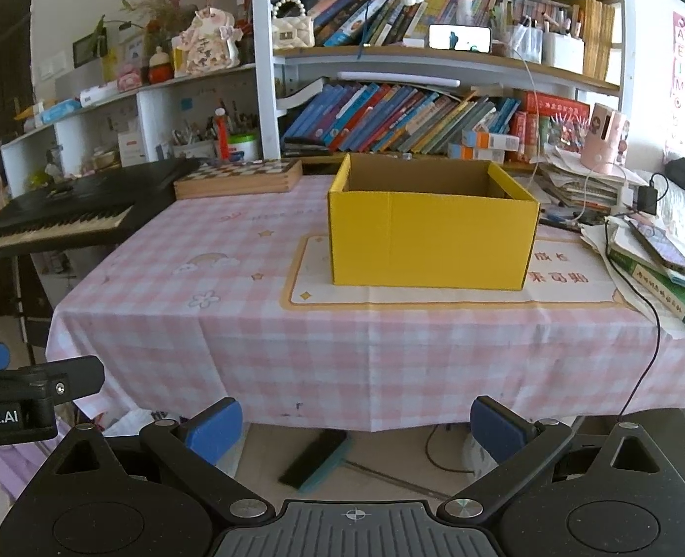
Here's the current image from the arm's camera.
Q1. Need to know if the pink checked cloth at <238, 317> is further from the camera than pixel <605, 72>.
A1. no

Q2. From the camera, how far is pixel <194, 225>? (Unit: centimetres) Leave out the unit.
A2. 66.1

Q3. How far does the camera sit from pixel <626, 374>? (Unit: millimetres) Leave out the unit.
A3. 389

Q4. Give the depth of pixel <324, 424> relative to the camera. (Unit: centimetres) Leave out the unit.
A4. 48.3

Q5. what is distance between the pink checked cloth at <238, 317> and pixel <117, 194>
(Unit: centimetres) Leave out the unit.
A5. 66.6

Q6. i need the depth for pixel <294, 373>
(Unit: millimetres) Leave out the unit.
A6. 434

